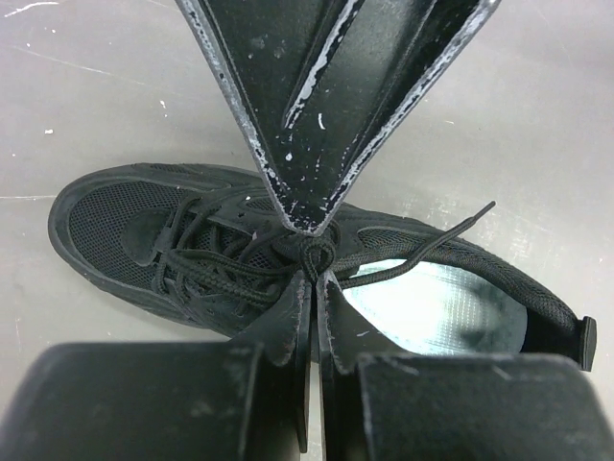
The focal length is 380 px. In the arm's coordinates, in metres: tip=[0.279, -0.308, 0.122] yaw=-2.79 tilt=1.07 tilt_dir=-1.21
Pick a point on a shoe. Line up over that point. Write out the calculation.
Shoe: at (188, 242)
Going straight down, the gripper lands at: (320, 290)
Gap right in the image ≈ -0.061 m
Gap up in the image ≈ 0.020 m
Image right, in the arm's axes = (cos(yaw), sin(yaw)) = (cos(-2.79), sin(-2.79)) = (-0.939, -0.344)
Image up, in the arm's axes = (-sin(yaw), cos(yaw)) = (0.344, -0.939)
Move = gap right × image right + gap up × image up = -0.061 × (-0.939, -0.344) + 0.020 × (0.344, -0.939) = (0.064, 0.002) m
Target = tip + move = (0.279, -0.308) + (0.064, 0.002) = (0.343, -0.306) m
Length of the move = √(0.064² + 0.002²) = 0.064 m
Lined up before the move (within 0.02 m)? 0.064 ≥ 0.02, so no
